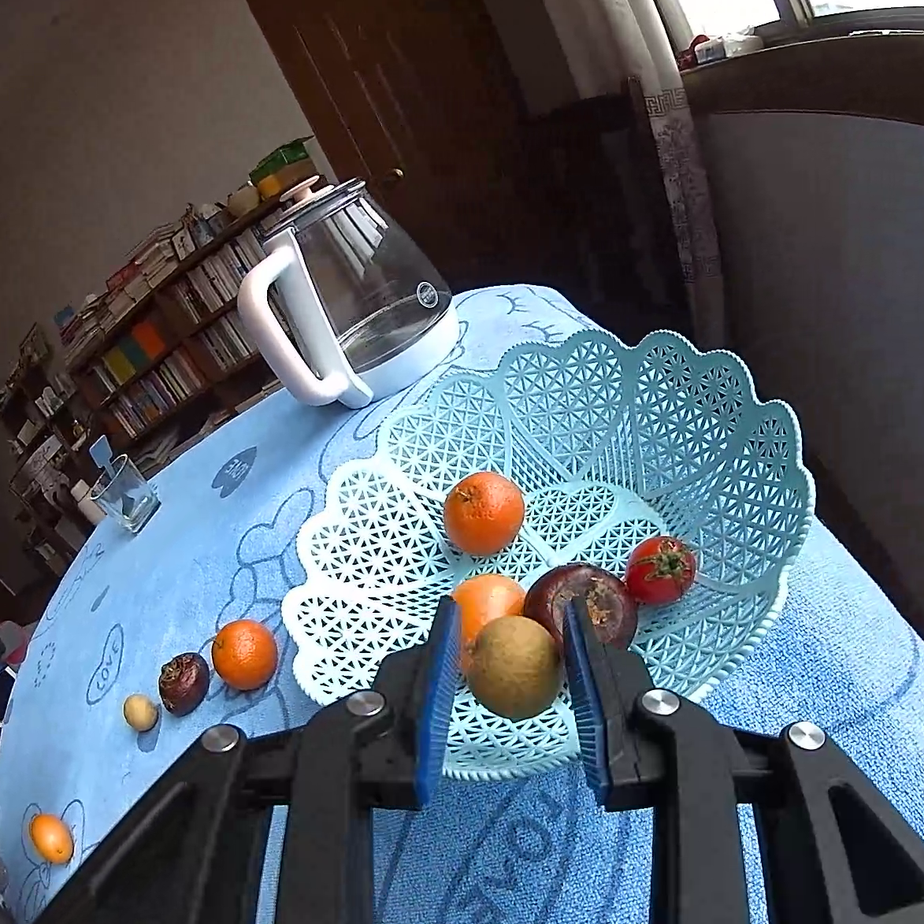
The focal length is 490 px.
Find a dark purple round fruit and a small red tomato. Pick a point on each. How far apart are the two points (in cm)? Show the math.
Dark purple round fruit: pixel (611, 609), depth ≈ 16.4 cm
Small red tomato: pixel (659, 566), depth ≈ 16.2 cm
Gap in the image plane ≈ 2.2 cm
Depth gap = 16.4 − 16.2 = 0.2 cm
Total distance = √(gap in the image plane² + depth gap²) = √(2.2² + 0.2²) = 2.2 cm
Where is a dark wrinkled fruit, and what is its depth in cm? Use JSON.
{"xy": [187, 677], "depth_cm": 22.7}
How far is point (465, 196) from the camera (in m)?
1.635
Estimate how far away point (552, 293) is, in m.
0.499
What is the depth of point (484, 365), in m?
0.377
